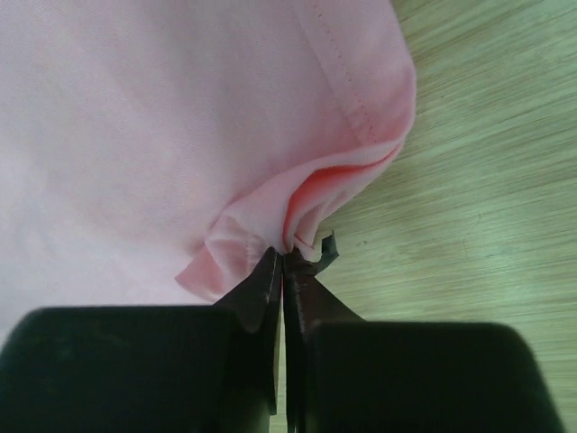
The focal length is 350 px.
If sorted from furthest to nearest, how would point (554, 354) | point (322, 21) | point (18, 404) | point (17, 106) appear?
1. point (554, 354)
2. point (17, 106)
3. point (322, 21)
4. point (18, 404)

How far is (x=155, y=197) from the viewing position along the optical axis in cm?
15.6

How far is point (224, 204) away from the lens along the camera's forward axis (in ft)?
0.48

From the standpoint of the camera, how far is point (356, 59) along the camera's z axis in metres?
0.10

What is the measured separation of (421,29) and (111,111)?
110mm

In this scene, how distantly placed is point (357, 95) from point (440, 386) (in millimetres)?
91

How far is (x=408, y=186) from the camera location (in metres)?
0.12

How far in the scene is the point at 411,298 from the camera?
0.529 feet

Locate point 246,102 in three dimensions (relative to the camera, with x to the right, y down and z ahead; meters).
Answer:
(-0.014, -0.037, 0.115)

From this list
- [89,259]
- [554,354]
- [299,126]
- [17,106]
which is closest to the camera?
[299,126]

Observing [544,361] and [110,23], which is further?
[544,361]

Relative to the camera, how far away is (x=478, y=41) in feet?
0.29

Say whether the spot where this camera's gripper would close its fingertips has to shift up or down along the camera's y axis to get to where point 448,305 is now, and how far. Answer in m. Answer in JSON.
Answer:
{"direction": "down", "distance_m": 0.022}

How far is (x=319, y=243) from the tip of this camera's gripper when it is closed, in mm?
17

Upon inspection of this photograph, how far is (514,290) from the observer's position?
14.3cm

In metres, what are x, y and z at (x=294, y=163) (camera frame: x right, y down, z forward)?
(0.002, -0.019, 0.127)

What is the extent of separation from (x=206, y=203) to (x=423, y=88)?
0.309ft

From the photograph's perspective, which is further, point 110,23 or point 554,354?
point 554,354

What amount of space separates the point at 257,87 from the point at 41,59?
0.264ft

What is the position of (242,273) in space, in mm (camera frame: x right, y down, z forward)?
(-23, 28, 171)

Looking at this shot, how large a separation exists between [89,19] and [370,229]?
12.0cm

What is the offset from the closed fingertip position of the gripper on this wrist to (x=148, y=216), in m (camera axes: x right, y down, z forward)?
(-0.064, -0.018, 0.016)

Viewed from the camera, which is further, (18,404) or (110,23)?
(110,23)

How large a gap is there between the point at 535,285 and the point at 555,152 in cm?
6.2

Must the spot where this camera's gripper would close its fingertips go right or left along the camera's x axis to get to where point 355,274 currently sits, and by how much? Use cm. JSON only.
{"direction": "right", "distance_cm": 3.3}

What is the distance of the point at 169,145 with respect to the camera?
13.5 cm

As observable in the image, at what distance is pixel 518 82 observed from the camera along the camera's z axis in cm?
9.3
